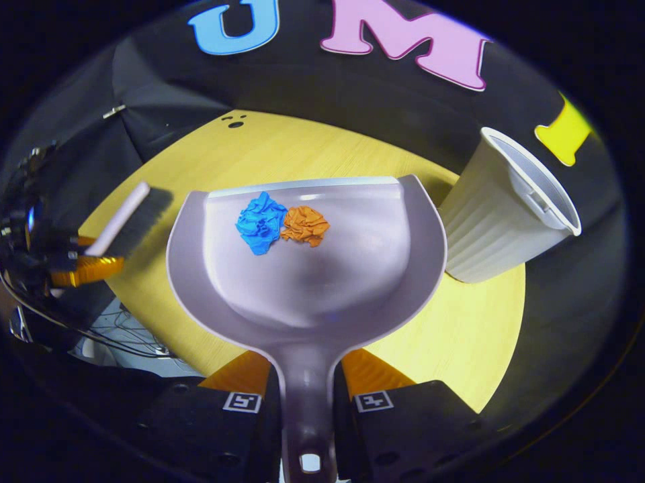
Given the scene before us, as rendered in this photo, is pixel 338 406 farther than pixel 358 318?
No

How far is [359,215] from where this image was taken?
0.594ft

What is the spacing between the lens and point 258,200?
176 millimetres

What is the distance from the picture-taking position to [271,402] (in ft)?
0.210

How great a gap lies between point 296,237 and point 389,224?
8.0cm

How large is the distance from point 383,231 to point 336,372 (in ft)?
0.420

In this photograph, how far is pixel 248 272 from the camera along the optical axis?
0.541 ft

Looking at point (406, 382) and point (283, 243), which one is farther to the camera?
point (283, 243)

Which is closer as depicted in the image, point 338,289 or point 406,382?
point 406,382

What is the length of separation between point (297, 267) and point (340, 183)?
88mm

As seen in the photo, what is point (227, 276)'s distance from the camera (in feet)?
0.531

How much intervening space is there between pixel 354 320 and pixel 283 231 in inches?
3.86

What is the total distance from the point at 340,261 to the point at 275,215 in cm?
7.0

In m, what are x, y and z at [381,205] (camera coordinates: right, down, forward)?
(0.052, -0.036, 0.182)

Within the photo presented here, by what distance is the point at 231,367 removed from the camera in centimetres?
9.1

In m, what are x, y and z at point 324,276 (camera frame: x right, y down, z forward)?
(0.002, 0.031, 0.165)

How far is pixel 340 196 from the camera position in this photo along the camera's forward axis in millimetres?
183

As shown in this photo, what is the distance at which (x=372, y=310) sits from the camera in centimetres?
14.6

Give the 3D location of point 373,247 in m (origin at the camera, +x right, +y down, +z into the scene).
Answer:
(0.042, 0.005, 0.173)

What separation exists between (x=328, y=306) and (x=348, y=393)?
85 mm

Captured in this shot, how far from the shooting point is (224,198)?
0.596 feet
